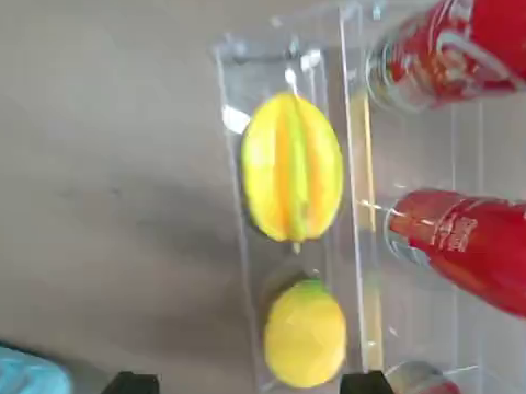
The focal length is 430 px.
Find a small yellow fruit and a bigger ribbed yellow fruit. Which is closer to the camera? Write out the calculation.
Small yellow fruit: pixel (304, 334), depth: about 31.5 cm
Bigger ribbed yellow fruit: pixel (293, 170), depth: about 27.7 cm
Comparison: 27.7 < 31.5
Answer: bigger ribbed yellow fruit
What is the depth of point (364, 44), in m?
0.327
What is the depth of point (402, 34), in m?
0.215
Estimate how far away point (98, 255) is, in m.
0.328
